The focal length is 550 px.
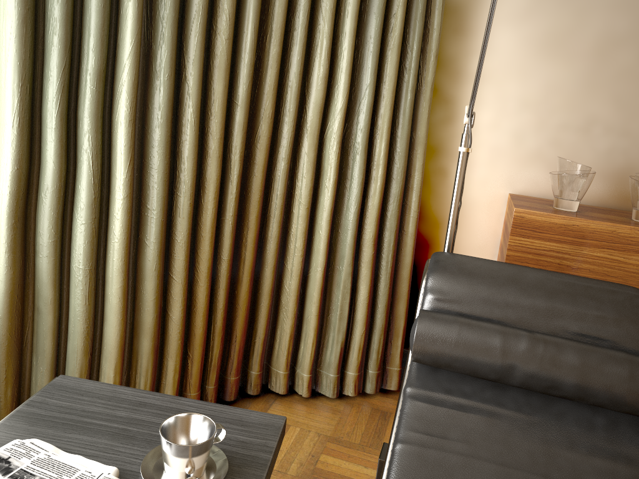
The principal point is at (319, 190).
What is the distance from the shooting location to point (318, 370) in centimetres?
224

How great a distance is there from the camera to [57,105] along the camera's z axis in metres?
1.55

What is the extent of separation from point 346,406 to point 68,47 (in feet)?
5.39

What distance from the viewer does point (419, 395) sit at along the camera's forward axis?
52.4 inches

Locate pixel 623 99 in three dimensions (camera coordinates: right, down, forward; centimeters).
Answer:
(122, -36, 220)

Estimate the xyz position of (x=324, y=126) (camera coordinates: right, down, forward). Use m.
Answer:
(0.02, -0.24, 2.08)

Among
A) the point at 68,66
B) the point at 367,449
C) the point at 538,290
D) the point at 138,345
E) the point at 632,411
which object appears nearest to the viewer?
the point at 632,411

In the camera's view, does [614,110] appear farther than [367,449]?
Yes

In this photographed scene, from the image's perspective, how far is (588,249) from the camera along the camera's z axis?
1.90 m

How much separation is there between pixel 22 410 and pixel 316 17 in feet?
4.84

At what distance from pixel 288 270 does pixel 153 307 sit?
543mm

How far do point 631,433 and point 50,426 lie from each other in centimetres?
123

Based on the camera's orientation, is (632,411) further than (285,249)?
No

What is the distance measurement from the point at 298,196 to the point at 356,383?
2.67ft

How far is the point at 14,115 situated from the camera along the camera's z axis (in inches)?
59.6

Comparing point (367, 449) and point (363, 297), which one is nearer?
point (367, 449)

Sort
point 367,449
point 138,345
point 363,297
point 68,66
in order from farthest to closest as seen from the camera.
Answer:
1. point 363,297
2. point 367,449
3. point 138,345
4. point 68,66

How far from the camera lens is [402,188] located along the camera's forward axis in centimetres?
220

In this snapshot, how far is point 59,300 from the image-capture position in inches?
66.6

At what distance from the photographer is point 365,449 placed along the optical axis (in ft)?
6.37

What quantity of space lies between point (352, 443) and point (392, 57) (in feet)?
4.66

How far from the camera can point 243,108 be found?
1.85 m

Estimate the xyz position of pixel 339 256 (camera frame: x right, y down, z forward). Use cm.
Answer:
(8, 26, 217)
